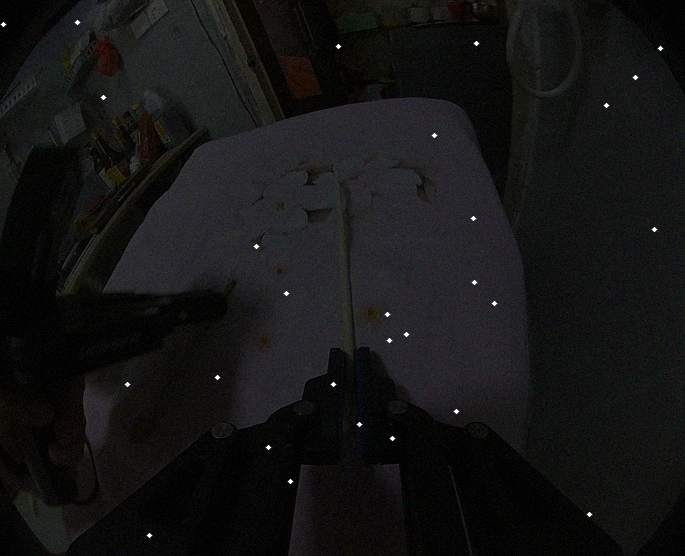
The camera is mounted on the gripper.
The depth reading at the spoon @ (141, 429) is 13 centimeters.
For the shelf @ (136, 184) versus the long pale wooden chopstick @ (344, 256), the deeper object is the shelf.
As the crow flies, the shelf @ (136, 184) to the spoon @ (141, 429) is 70 centimeters.
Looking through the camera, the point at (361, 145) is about 26 centimeters away.
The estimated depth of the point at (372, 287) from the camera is 15 centimeters.
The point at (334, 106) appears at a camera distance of 121 centimeters.
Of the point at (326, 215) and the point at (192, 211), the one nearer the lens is the point at (326, 215).
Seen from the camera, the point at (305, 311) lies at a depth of 15 centimeters.
